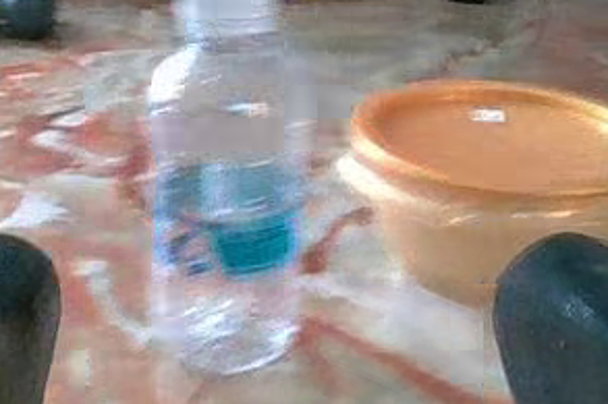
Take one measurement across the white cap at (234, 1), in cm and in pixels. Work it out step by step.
Physical size: about 3.4 cm
Edges: (173, 1), (281, 1)
Size in pixels = 281 - 173 = 108 px
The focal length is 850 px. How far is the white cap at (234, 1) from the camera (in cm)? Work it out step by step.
Distance from the camera = focal length * physical size / size in pixels = 850 * 3.4 / 108 = 26.8 cm
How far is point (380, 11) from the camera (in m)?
0.82
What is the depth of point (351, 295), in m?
0.35
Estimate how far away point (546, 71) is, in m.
0.64
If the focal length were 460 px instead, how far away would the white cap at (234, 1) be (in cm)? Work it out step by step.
Distance from the camera = focal length * physical size / size in pixels = 460 * 3.4 / 108 = 14.5 cm
